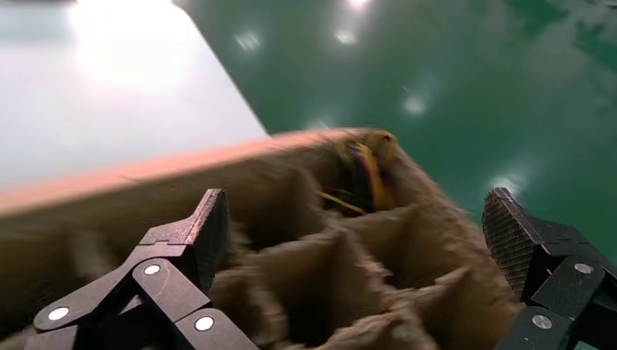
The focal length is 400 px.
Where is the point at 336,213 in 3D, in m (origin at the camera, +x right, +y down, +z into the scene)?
(0.028, 0.038, 0.399)

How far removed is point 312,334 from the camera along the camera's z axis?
0.41 meters

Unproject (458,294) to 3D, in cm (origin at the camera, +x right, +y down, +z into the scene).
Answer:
(14.1, 11.2, 36.7)

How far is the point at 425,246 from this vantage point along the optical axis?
390 millimetres

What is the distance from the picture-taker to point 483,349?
1.153ft

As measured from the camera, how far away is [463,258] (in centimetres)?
36.3

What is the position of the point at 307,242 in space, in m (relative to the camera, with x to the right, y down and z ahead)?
(-0.001, 0.058, 0.349)

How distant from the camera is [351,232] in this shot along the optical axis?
1.196 ft

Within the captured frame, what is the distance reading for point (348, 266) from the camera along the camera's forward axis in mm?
363

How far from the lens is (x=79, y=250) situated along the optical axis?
310 millimetres

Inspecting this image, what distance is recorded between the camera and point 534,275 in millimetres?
114

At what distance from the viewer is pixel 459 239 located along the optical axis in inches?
14.34
